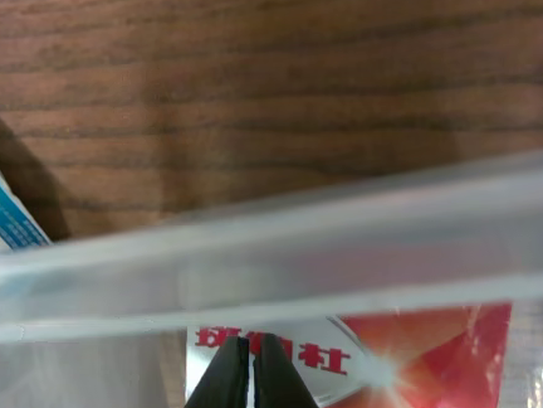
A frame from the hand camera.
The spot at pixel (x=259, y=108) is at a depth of 12.0 cm.
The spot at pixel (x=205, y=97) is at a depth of 12.3 cm.
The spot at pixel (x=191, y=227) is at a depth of 13.3 cm.
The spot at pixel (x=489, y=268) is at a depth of 11.8 cm.
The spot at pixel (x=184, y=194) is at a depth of 12.8 cm.
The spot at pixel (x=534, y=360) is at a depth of 11.6 cm.
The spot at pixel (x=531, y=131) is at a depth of 10.9 cm.
